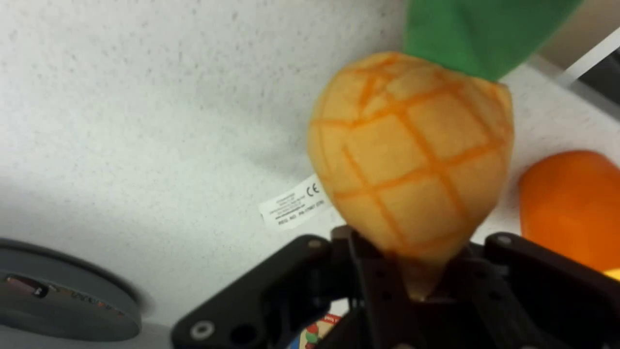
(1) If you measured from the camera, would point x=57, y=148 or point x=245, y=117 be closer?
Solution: Point x=245, y=117.
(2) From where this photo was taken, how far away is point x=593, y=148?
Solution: 20.7 cm.
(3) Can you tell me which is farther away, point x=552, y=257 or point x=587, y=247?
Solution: Point x=587, y=247.
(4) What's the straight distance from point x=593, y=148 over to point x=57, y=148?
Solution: 34.1 cm.
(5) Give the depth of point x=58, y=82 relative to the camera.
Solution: 20.0 cm.
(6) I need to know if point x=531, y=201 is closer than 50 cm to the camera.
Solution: Yes.
